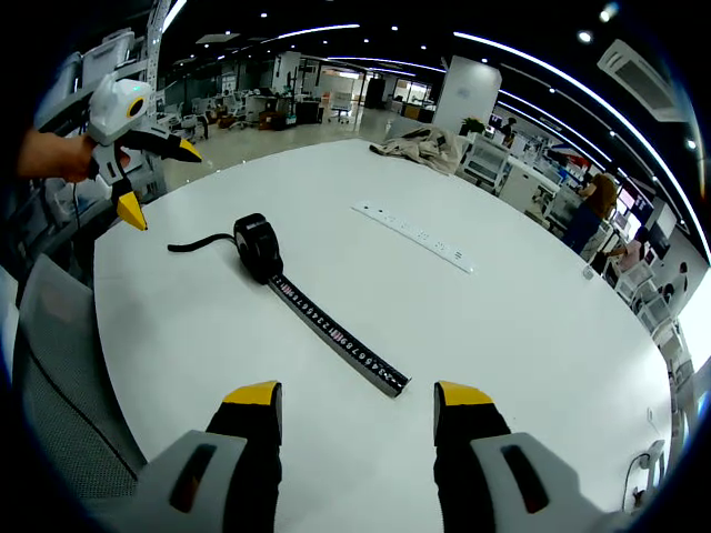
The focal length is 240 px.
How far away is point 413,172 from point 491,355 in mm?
695

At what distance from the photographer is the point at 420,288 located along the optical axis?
37.5 cm

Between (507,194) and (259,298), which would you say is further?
(507,194)

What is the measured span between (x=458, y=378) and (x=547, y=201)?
10.628ft

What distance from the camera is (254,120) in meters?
3.80

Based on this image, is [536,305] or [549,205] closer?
[536,305]

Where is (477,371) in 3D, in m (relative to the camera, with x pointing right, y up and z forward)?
(0.164, -0.136, 0.280)

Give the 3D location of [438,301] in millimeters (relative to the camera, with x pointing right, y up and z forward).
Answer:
(126, -43, 361)

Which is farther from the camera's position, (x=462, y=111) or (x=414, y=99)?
(x=414, y=99)

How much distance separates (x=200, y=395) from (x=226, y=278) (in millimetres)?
184

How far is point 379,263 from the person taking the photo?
39.9 centimetres

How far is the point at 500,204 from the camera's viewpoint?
0.77 metres

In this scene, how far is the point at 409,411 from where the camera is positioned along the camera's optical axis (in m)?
0.23

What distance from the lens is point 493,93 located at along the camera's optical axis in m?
3.51

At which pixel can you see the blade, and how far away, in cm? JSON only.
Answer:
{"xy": [339, 334], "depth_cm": 28.0}

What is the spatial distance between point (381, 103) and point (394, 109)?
0.38 m

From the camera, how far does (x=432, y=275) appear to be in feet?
1.32

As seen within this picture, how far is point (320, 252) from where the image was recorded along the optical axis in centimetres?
39.5
